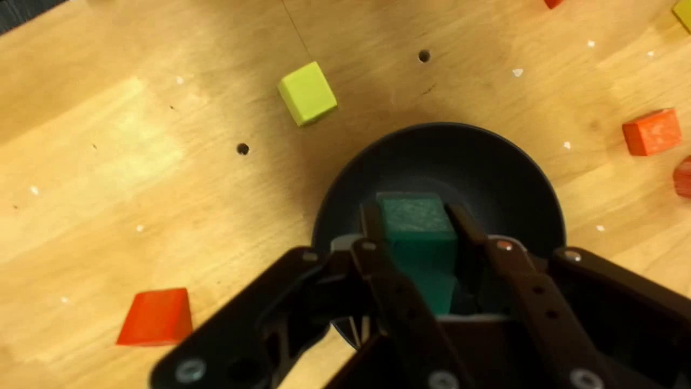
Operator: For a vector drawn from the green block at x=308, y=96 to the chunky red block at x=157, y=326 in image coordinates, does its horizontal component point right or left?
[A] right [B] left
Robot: B
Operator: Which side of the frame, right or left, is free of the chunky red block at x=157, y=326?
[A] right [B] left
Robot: A
